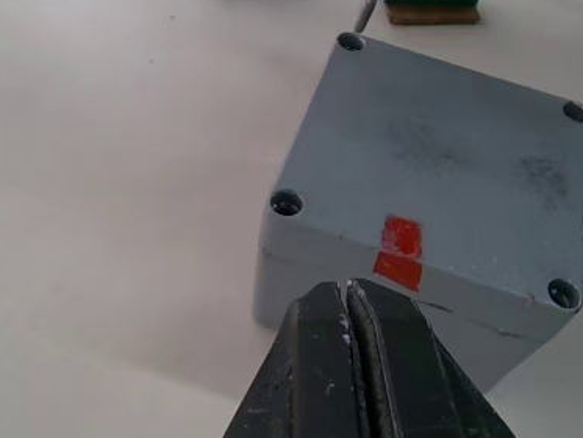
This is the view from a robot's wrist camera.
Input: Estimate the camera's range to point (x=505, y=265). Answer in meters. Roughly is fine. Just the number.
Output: 0.13
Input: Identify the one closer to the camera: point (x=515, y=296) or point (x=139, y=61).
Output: point (x=515, y=296)
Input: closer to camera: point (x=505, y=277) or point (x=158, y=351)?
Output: point (x=505, y=277)
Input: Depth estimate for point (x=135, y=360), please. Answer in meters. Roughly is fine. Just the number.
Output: 0.16
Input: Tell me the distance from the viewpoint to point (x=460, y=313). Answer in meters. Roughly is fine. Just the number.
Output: 0.13
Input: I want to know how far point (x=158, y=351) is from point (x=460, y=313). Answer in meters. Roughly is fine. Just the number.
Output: 0.08
